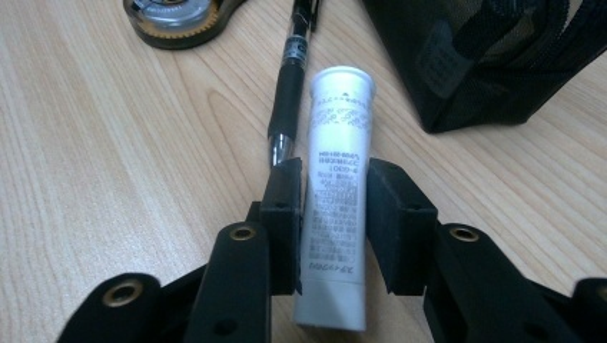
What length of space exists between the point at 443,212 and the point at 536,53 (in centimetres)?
6.0

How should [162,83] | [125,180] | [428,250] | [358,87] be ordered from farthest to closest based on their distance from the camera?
1. [162,83]
2. [125,180]
3. [358,87]
4. [428,250]

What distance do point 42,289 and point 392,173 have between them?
117 millimetres

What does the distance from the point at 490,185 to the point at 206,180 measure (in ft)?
0.37

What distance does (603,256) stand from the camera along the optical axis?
11.0 centimetres

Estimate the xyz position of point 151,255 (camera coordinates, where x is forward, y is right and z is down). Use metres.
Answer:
(0.107, -0.052, 0.029)

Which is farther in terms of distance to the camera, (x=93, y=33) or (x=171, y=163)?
(x=93, y=33)

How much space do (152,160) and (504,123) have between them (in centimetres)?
15.3

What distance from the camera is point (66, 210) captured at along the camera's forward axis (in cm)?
11.4

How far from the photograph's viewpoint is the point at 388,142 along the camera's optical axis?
0.13 m

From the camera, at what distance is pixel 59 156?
0.410ft

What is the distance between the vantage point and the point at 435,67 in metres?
0.11

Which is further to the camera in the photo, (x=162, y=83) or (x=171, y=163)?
(x=162, y=83)

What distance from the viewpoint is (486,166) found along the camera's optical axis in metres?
0.13

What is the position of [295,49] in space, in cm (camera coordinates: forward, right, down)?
(14.4, -0.3, -5.6)

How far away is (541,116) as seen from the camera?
5.58 inches

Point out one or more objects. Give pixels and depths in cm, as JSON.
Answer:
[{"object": "white tube", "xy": [337, 143], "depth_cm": 9.3}, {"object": "black pen", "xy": [289, 86], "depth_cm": 13.3}]

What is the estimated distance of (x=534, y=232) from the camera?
11.4 centimetres
